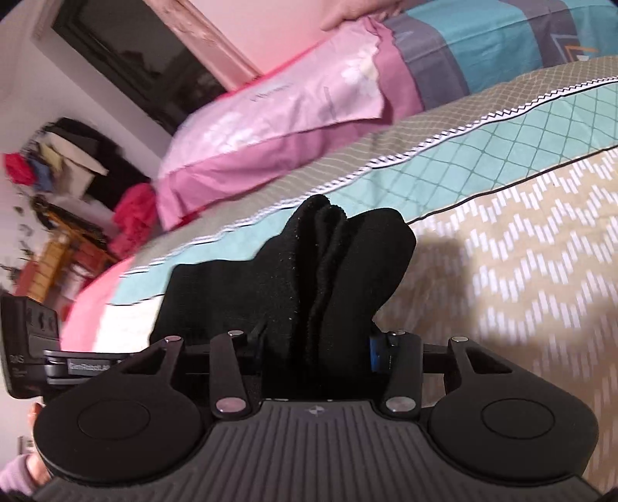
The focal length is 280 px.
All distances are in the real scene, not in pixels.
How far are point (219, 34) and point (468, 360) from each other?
1562mm

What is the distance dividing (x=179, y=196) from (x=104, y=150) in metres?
1.222

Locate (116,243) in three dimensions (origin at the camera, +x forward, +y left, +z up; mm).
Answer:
(1700, 1404, 51)

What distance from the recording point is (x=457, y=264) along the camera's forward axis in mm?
207

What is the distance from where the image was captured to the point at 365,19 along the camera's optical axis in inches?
27.89

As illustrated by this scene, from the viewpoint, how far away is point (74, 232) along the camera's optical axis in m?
1.438

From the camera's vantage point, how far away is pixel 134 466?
3.2 cm

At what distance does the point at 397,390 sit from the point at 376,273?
6.2cm

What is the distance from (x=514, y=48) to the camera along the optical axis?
1.473ft

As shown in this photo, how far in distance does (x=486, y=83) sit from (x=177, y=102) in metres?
1.875

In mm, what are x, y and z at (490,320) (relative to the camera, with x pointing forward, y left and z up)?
(170, -121, -48)

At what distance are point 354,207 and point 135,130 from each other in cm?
201.4

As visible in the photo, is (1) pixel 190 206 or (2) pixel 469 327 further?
(1) pixel 190 206

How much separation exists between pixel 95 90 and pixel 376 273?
2.270 m

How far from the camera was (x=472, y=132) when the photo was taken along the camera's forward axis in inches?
9.74

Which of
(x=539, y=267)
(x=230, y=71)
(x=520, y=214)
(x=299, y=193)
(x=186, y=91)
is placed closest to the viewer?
(x=539, y=267)

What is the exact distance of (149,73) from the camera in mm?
1447

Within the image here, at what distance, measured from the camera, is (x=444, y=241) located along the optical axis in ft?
0.734

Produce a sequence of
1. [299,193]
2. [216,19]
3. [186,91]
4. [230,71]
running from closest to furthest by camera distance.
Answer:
[299,193], [216,19], [230,71], [186,91]

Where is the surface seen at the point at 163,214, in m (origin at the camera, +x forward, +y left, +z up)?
(1.101, 0.638, 0.152)

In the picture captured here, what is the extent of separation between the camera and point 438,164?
26.0cm

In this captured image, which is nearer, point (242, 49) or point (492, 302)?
point (492, 302)

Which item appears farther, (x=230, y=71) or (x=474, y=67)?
(x=230, y=71)
